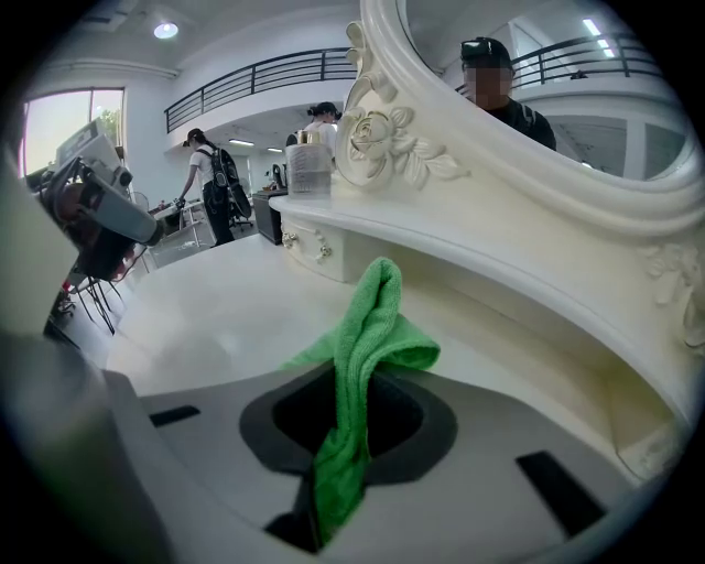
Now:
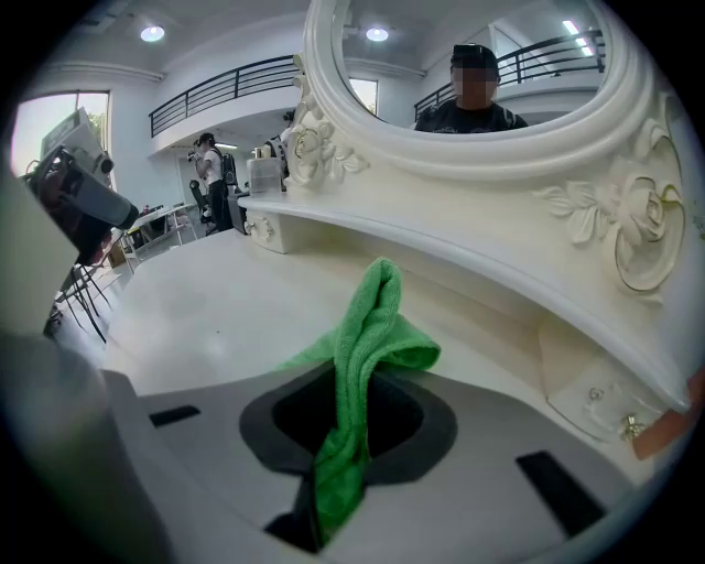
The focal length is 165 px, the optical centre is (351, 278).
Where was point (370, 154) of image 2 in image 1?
[473, 158]
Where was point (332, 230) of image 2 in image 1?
[399, 250]
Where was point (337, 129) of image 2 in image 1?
[421, 116]
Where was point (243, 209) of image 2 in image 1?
[277, 213]
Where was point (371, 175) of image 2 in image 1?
[473, 188]
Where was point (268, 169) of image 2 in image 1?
[316, 160]
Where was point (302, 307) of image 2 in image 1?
hidden
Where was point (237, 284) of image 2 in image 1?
[287, 341]
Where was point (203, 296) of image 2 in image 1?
[234, 361]
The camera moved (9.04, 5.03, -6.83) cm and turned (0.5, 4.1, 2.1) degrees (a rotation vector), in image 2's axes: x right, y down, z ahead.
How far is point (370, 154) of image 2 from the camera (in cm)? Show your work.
In image 1: (473, 158)
Lens distortion: too large to triangulate
Depth ≈ 20.8 cm
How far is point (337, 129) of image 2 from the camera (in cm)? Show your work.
In image 1: (421, 116)
Lens distortion: too large to triangulate
Depth ≈ 22.0 cm
